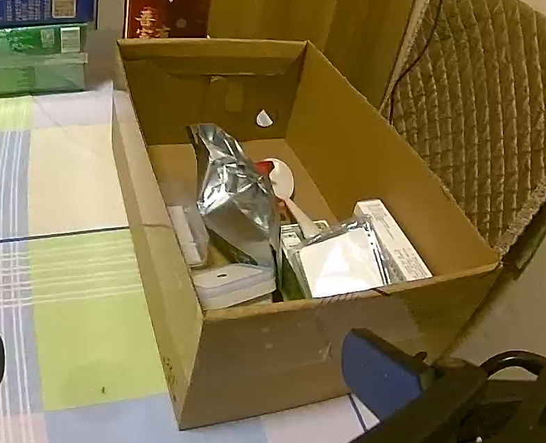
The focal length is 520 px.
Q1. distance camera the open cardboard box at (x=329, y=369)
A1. 32.6 cm

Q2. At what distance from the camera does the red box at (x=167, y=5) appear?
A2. 54.7 cm

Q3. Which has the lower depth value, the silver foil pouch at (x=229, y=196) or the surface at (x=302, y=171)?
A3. the silver foil pouch at (x=229, y=196)

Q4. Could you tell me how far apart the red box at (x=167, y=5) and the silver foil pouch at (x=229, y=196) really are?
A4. 26.8 cm

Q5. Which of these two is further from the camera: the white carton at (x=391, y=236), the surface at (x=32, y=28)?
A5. the surface at (x=32, y=28)

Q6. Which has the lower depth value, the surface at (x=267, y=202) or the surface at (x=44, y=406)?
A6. the surface at (x=44, y=406)

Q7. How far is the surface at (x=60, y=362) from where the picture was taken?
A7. 33.8 cm

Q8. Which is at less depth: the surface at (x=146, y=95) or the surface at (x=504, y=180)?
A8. the surface at (x=146, y=95)

